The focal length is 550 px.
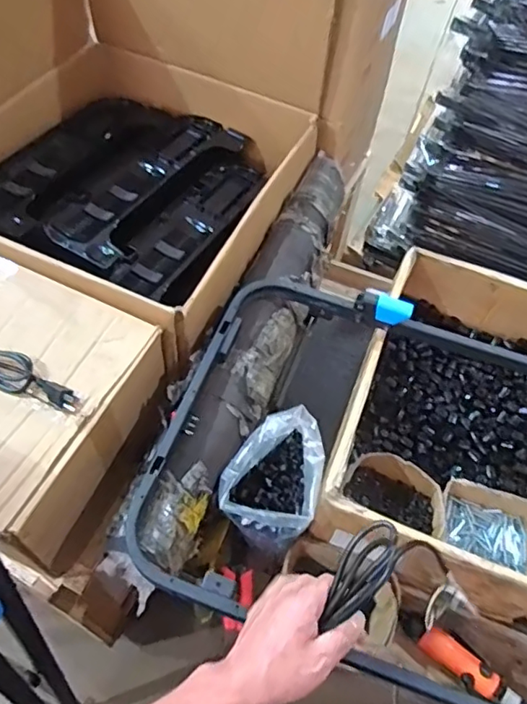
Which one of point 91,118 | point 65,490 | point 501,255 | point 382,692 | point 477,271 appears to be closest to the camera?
point 65,490

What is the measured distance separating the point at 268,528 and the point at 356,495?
179 mm

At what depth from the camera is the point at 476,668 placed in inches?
31.19

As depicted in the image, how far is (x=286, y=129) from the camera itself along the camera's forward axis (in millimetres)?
1148

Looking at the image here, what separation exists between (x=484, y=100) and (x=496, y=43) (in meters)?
0.15

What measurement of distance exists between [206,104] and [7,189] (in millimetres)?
489

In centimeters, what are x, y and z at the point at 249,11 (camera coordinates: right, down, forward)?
(-2.7, -64.2, 103.4)

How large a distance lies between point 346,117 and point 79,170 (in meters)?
0.54

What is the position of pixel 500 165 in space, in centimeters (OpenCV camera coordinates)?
(68.2, -53.7, 157.5)

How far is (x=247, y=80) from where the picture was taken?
1151 millimetres

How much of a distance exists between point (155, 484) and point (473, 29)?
1371 millimetres

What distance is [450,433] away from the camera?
965 millimetres

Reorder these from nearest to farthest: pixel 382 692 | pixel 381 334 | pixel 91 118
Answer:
pixel 381 334, pixel 91 118, pixel 382 692

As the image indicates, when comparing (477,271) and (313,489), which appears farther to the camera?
(477,271)

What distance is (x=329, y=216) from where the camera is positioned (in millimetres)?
1065

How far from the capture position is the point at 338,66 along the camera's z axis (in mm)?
1012

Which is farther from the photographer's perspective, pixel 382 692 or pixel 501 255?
pixel 501 255

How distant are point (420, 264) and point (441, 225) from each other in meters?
0.82

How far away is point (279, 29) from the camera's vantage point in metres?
1.01

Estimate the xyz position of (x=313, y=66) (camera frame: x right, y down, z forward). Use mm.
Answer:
(94, -533, 1023)

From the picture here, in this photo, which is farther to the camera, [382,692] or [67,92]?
[382,692]

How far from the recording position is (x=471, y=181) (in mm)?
1639

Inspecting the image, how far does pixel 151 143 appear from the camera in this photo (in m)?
1.09
